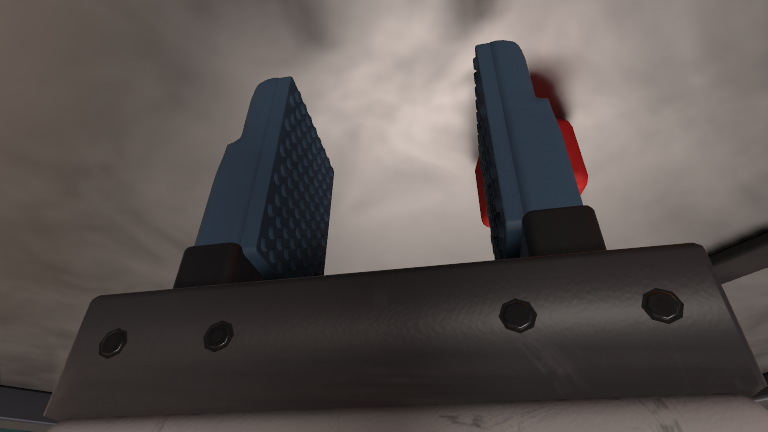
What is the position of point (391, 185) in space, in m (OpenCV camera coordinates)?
(0.003, -0.013, 0.195)

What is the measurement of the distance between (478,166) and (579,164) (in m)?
0.037

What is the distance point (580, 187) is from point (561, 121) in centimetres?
2.7

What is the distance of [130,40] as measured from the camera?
14.1cm

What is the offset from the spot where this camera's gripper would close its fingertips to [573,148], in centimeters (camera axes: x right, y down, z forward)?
(5.9, 0.5, 2.4)

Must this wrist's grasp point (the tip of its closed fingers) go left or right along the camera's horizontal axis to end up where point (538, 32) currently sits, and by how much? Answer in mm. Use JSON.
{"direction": "right", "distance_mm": 42}

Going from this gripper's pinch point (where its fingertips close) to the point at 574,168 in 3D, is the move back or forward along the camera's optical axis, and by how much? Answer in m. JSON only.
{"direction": "forward", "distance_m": 0.019}

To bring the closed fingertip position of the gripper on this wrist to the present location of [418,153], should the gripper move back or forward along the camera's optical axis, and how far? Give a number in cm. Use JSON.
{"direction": "forward", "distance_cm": 5.1}

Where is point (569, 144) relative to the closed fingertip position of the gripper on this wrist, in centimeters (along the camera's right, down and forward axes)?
(5.8, 0.4, 2.5)

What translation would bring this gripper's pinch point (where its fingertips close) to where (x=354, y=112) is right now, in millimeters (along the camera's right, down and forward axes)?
(-13, -9, 35)

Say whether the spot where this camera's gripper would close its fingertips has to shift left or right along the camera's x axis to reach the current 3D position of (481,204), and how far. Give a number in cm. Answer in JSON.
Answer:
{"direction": "right", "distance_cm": 3.2}

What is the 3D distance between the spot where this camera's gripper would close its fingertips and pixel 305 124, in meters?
0.025

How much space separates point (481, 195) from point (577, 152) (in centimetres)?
3.5

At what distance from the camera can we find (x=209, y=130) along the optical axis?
17.1cm

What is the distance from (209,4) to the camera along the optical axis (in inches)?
5.19

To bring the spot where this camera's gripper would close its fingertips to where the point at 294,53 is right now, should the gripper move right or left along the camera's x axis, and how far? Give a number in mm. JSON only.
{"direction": "left", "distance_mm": 30}

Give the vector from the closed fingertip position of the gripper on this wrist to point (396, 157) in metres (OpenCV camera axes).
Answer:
(0.002, 0.004, 0.053)

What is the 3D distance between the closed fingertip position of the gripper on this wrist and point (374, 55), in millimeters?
28

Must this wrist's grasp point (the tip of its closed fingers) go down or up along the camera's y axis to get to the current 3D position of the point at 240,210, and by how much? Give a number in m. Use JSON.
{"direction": "down", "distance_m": 0.026}

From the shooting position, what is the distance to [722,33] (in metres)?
0.137
